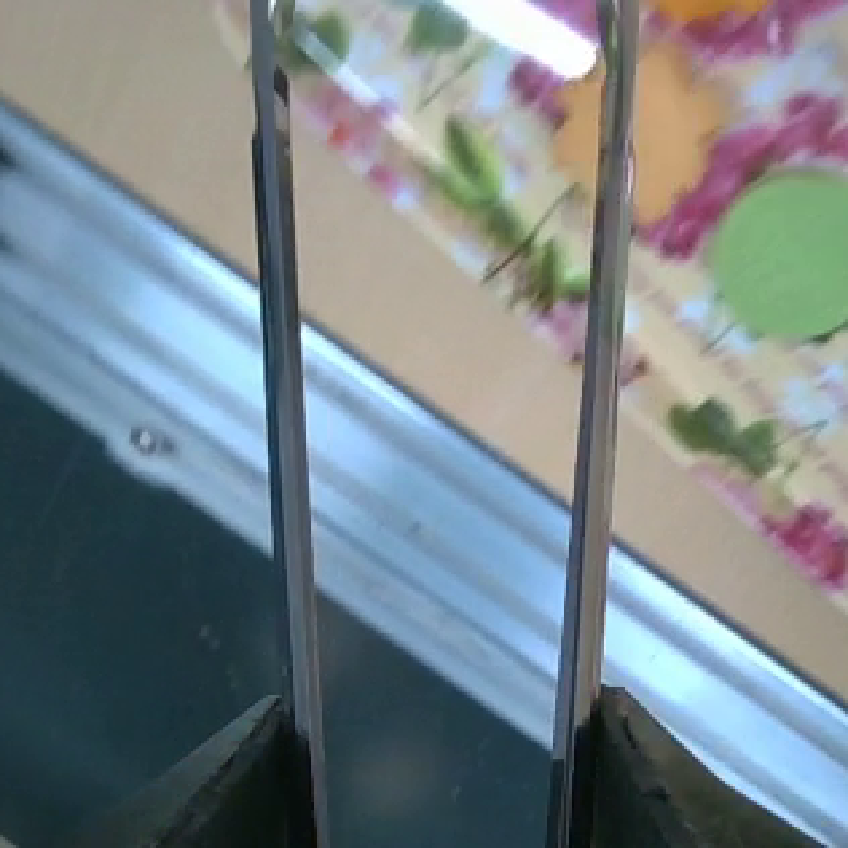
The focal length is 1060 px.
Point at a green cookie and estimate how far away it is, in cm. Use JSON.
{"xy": [795, 248], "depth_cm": 27.5}
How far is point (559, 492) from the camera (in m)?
0.345
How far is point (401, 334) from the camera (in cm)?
33.2
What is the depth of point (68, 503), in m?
0.403
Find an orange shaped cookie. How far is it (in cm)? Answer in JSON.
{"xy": [677, 111], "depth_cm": 26.0}
